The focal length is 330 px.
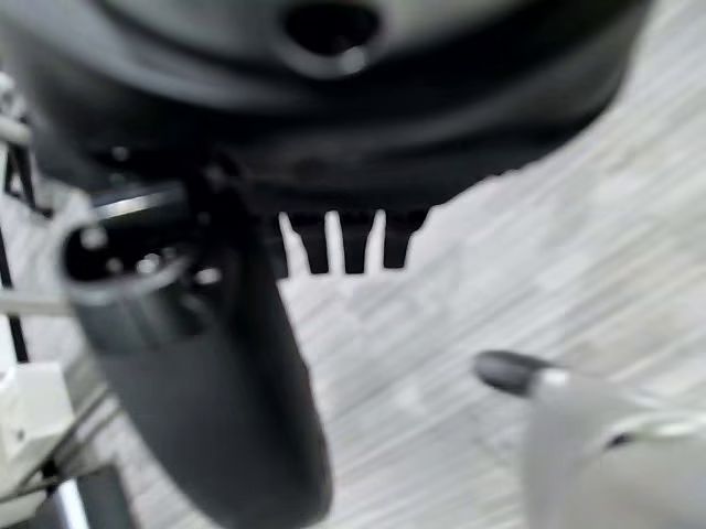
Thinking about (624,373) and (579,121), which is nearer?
(579,121)

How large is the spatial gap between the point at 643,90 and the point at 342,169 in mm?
682

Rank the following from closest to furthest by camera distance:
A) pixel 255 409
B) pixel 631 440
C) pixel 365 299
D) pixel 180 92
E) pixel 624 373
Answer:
pixel 180 92
pixel 255 409
pixel 631 440
pixel 624 373
pixel 365 299

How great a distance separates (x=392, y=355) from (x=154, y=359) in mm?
659

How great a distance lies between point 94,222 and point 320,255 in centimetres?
8.3

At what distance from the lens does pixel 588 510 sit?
17.9 cm

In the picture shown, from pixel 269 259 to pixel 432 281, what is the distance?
0.606 m

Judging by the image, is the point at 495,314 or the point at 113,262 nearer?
the point at 113,262

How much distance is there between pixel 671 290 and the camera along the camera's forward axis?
18.78 inches

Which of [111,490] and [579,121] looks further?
[111,490]

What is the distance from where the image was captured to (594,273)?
1.719 feet

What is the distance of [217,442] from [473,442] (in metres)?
0.641

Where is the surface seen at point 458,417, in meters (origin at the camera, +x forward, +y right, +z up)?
(0.616, 0.196, -0.261)

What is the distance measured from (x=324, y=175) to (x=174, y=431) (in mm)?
60

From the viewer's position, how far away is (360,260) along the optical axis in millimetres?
139

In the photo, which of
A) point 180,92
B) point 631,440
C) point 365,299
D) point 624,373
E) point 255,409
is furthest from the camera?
point 365,299

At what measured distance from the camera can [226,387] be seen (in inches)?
2.58

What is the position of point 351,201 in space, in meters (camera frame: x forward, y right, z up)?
(0.084, 0.000, 0.019)

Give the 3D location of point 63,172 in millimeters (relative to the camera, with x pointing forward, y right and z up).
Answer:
(62, -54, 19)

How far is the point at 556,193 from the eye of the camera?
0.556 meters

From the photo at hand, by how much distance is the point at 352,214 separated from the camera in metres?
0.117

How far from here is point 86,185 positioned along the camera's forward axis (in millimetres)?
62

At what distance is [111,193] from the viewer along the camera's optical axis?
60 mm
